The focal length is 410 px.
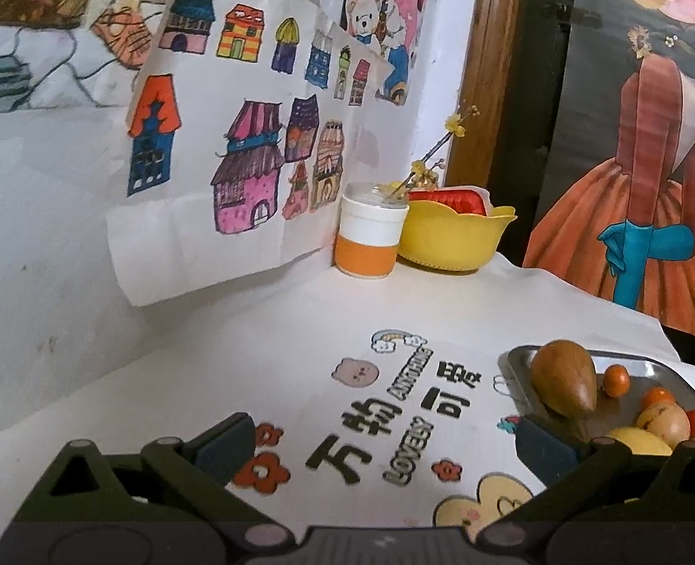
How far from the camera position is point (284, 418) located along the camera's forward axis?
0.24 metres

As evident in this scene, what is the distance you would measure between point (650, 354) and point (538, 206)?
520mm

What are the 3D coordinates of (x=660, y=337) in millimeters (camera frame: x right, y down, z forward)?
(460, 71, 469)

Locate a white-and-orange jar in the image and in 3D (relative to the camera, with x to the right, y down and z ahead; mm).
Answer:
(368,236), at (25, -55, 485)

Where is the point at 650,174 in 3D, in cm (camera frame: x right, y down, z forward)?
(67.3, -26.5, 71.1)

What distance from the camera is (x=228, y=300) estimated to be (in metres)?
0.36

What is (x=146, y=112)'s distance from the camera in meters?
0.23

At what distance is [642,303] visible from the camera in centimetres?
79.0

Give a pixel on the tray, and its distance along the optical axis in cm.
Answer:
(651, 366), 33.4 cm

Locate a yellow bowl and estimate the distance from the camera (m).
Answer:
(456,239), 0.526 m

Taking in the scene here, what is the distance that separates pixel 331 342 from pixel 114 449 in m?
0.20

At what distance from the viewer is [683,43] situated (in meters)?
0.58

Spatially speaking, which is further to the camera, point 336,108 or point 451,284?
point 451,284

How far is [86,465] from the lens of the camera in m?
0.07

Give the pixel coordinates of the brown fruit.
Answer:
[563,382]

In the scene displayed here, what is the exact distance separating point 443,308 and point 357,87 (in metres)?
0.29

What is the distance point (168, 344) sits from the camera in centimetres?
29.5

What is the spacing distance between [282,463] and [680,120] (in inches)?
40.13

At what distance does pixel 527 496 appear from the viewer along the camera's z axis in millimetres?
194

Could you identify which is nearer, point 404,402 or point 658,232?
point 404,402
